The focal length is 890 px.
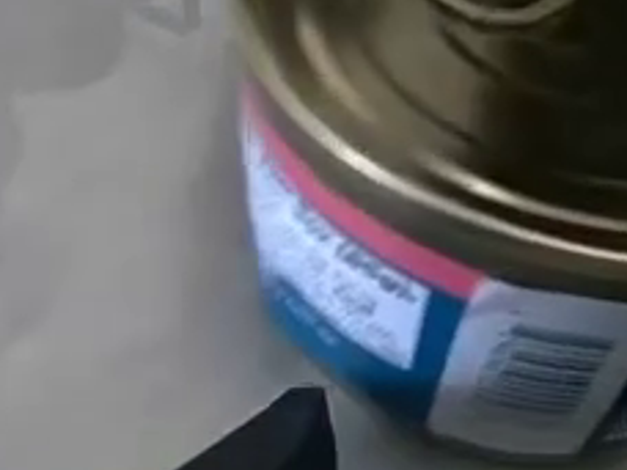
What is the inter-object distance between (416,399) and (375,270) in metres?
0.02

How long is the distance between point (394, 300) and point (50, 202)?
72 millimetres

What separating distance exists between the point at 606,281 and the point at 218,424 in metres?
0.06

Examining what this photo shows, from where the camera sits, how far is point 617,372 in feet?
0.30

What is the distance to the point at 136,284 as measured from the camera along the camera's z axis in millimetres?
136

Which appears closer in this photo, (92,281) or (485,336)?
(485,336)

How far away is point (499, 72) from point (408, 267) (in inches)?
1.01

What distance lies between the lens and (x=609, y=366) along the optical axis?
9.2cm

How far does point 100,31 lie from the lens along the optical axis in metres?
0.18

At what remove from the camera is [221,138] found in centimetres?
15.8

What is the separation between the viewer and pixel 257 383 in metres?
0.12

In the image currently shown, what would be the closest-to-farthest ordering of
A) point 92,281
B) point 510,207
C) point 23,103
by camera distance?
point 510,207, point 92,281, point 23,103

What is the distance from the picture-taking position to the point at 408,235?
8.8 cm

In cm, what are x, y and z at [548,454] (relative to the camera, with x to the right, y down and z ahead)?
(3.0, 2.8, 11.1)

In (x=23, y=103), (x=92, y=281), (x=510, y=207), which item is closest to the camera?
(x=510, y=207)

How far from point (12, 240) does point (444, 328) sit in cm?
7.6

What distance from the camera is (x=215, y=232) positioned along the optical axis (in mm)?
143

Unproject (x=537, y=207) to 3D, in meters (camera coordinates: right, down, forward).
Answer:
(0.022, -0.003, 0.085)

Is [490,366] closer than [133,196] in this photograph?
Yes

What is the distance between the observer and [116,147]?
15.5cm

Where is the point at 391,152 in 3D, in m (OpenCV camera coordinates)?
(0.008, -0.008, 0.089)

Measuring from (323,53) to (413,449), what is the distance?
54mm
